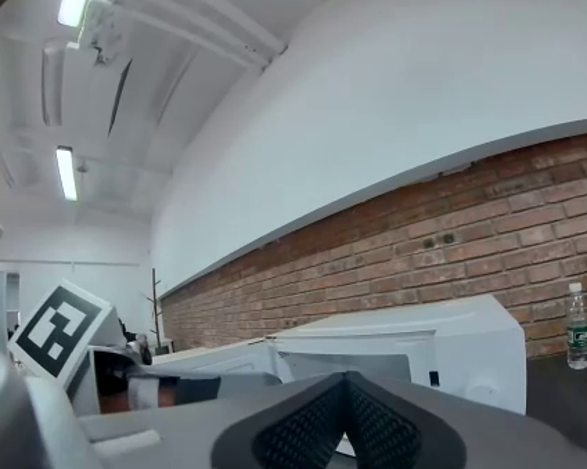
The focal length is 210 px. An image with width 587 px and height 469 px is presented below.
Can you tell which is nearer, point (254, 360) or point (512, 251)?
point (254, 360)

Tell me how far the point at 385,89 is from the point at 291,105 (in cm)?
55.8

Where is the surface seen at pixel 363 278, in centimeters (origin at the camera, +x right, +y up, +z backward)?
(27.8, -17.6, -79.4)

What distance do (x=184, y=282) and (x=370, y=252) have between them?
6.720ft

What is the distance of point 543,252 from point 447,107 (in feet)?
1.831

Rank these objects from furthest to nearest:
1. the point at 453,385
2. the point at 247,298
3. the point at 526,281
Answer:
the point at 247,298 → the point at 526,281 → the point at 453,385

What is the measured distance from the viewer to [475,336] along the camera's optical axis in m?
0.136

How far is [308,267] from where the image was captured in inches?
40.43

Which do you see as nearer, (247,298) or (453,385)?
(453,385)

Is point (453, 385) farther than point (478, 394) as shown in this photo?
Yes

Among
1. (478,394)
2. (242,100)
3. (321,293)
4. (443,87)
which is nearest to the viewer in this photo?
(478,394)

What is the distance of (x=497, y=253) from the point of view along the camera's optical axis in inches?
17.62

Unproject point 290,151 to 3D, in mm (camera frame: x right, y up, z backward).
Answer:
(-27, 410, -1046)

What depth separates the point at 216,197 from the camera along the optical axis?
5.337ft

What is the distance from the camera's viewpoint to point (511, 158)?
444 mm

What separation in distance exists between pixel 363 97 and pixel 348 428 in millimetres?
995

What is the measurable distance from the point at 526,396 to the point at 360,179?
2.662 feet

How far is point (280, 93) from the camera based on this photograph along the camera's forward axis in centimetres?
122.7

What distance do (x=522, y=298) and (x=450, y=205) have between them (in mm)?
391

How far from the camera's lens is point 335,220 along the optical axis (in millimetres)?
936

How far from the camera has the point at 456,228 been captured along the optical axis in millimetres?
560

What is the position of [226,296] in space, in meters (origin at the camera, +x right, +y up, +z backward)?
(-0.545, -0.474, -1.638)

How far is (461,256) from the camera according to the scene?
0.531 m
